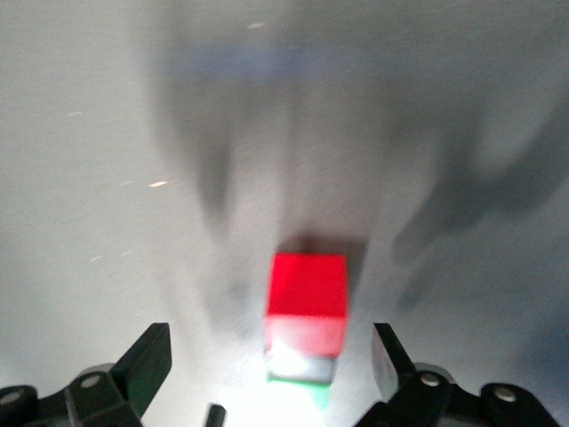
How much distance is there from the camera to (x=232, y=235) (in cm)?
16.3

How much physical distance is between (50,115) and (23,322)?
7.41 inches

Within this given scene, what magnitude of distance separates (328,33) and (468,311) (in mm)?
155

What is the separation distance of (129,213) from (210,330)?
99mm

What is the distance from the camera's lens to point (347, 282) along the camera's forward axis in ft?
0.57

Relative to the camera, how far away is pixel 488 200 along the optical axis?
0.14 meters

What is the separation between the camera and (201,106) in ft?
0.40

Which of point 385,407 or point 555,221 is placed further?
point 555,221

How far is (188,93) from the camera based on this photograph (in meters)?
0.12

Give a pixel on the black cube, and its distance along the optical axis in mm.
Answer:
[303, 367], 161 mm

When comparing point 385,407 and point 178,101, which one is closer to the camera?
point 385,407

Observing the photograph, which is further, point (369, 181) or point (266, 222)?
point (266, 222)

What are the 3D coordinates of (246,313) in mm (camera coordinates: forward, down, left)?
(203, 58, 24)

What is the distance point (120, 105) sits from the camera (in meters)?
0.13

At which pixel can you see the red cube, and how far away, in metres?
(307,302), 0.142 metres

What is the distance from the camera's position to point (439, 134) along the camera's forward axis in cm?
12.0

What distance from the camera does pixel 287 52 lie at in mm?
108

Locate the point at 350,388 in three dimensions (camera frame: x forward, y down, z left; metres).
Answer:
(0.252, 0.128, -0.047)

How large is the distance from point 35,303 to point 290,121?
21.8 centimetres
